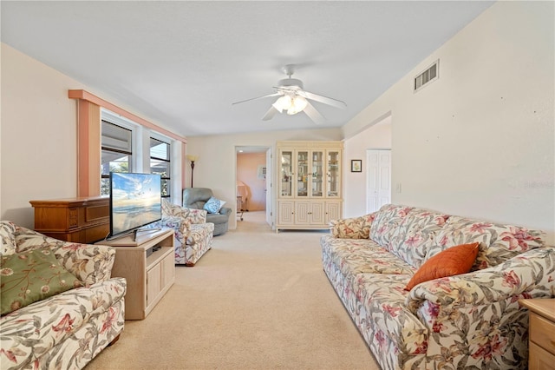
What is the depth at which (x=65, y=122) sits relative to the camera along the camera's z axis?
2.68 metres

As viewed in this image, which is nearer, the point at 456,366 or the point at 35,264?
the point at 456,366

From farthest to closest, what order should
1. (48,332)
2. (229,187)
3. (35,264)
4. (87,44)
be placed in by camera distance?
(229,187)
(87,44)
(35,264)
(48,332)

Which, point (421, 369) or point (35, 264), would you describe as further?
point (35, 264)

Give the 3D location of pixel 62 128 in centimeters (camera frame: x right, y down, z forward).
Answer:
(-211, -55, 263)

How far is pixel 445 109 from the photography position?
7.75 ft

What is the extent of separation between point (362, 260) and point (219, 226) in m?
3.63

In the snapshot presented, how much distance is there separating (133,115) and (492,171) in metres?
4.16

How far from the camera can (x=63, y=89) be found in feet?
8.64

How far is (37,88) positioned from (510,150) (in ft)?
12.1

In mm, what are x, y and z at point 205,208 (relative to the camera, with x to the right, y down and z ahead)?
(-1504, 495, 5582)

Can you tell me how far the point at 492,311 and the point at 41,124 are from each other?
11.6 ft

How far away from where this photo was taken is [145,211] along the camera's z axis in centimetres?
276

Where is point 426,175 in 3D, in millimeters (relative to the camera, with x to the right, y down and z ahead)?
(1489, -91, 2689)

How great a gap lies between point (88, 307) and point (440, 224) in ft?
8.20

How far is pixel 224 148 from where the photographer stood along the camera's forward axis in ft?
20.6

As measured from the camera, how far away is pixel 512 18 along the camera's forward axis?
169 centimetres

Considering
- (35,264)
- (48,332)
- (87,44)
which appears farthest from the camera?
(87,44)

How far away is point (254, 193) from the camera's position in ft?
33.3

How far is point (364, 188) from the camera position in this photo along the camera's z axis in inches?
245

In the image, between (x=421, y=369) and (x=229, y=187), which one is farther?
(x=229, y=187)

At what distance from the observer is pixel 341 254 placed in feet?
8.41

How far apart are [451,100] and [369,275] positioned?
1.62 metres
